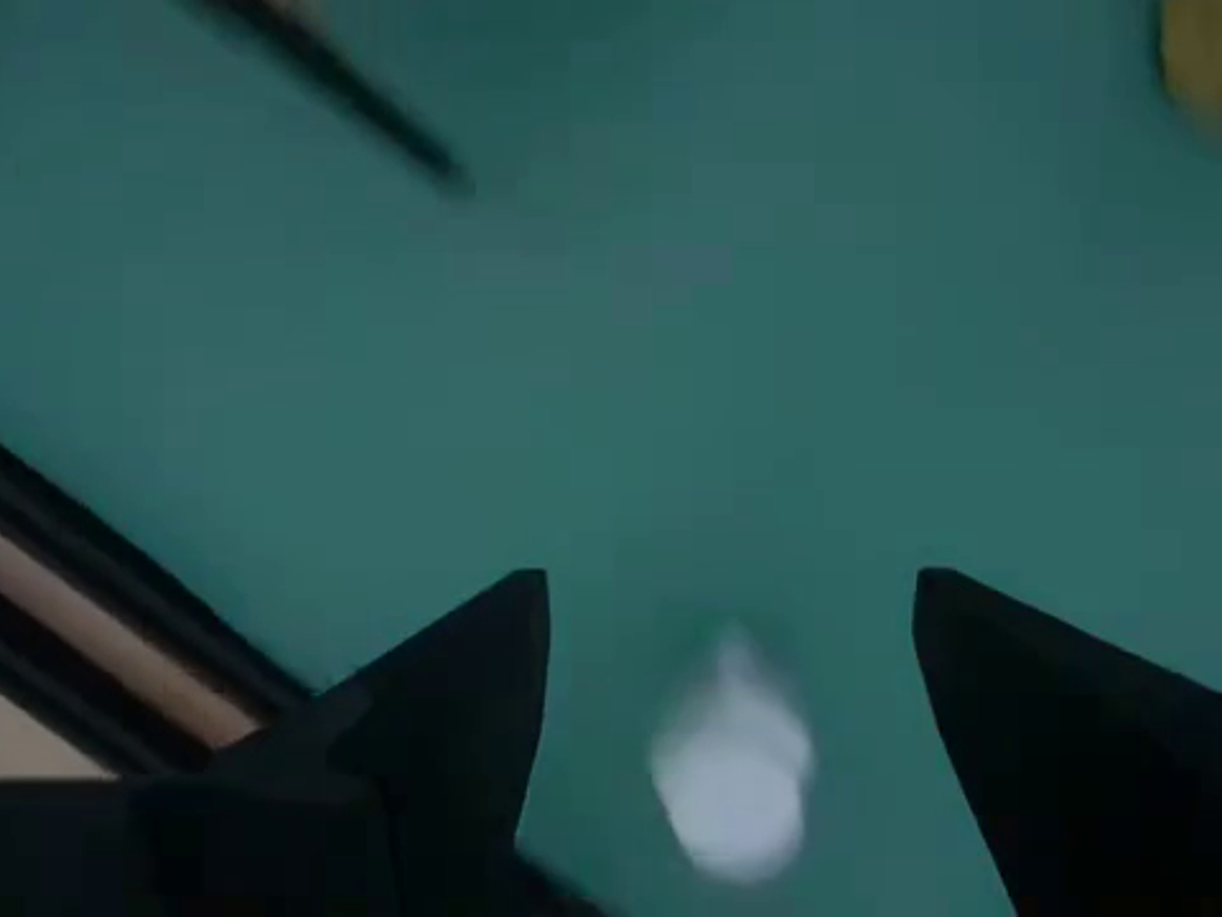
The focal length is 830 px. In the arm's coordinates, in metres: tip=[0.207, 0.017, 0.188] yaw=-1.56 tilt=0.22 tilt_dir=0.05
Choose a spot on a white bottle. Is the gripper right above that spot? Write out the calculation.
White bottle: at (726, 760)
Where the gripper would land: (692, 447)
Gap right in the image ≈ 0.015 m
Gap up in the image ≈ -0.126 m
Image right, in the arm's axes = (cos(yaw), sin(yaw)) = (cos(-1.56), sin(-1.56)) = (0.011, -1.000)
Image up, in the arm's axes = (-sin(yaw), cos(yaw)) = (1.000, 0.011)
Move = gap right × image right + gap up × image up = 0.015 × (0.011, -1.000) + (-0.126) × (1.000, 0.011) = (-0.126, -0.016) m
Target = tip + move = (0.207, 0.017) + (-0.126, -0.016) = (0.081, 0.001) m
Distance to move = √((-0.126)² + (-0.016)²) = 0.127 m
Lined up (within 0.02 m)? 0.127 ≥ 0.02, so no
